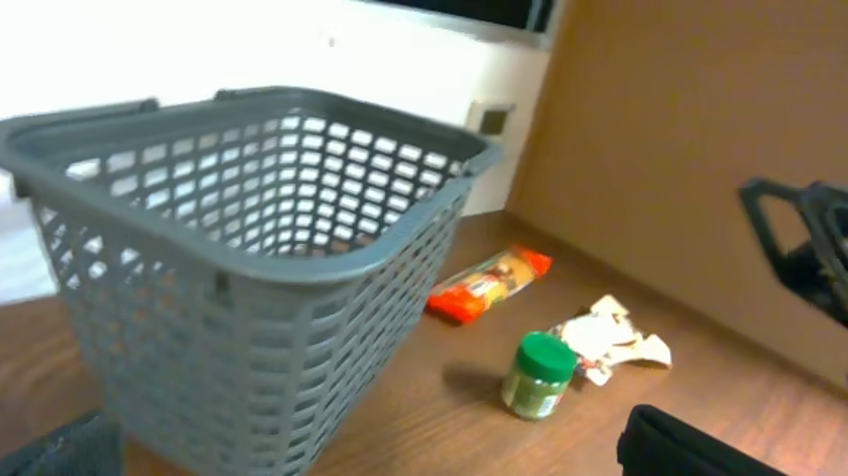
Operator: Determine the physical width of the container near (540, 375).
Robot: 0.06 m
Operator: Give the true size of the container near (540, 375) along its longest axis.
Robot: 0.10 m
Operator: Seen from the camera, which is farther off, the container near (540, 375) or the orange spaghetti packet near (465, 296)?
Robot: the orange spaghetti packet
